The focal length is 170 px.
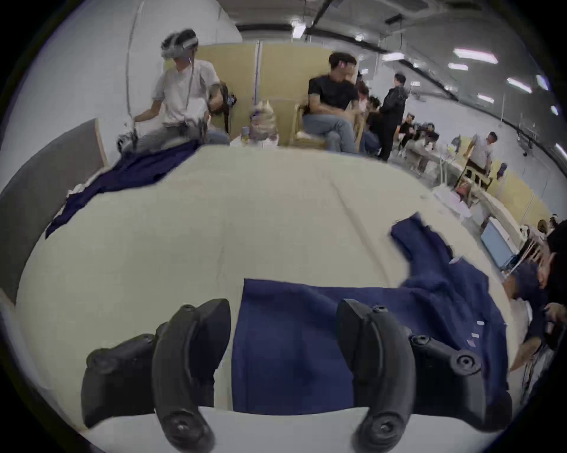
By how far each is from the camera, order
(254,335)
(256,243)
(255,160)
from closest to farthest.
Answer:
(254,335)
(256,243)
(255,160)

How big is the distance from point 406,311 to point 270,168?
550 mm

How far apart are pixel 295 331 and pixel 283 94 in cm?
186.8

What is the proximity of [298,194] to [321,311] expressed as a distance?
12.58 inches

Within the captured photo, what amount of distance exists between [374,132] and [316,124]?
1.725 metres

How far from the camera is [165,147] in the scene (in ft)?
2.913

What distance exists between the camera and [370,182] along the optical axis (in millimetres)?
574

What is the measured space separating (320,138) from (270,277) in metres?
1.256

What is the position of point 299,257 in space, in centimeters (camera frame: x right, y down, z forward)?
(2.7, 5.1, 28.6)

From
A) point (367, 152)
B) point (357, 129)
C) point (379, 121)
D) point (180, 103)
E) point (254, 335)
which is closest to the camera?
point (254, 335)

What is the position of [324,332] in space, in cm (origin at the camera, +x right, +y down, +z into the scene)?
(4.7, 12.0, 16.3)

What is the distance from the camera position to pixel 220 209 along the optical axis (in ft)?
1.204

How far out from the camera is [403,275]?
26.5 cm

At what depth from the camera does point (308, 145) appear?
1201 millimetres

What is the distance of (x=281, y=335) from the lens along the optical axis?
0.591 feet

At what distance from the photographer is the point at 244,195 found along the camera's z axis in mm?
417

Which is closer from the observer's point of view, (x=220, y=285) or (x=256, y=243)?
(x=220, y=285)

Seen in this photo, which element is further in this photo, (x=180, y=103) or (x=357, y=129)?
(x=357, y=129)

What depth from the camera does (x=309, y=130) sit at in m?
1.229

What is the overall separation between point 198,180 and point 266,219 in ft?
0.932

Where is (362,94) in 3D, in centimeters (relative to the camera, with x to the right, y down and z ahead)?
(135.8, -228.7, 208.0)

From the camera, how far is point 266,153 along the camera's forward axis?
2.232ft

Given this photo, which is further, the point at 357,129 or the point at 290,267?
the point at 357,129
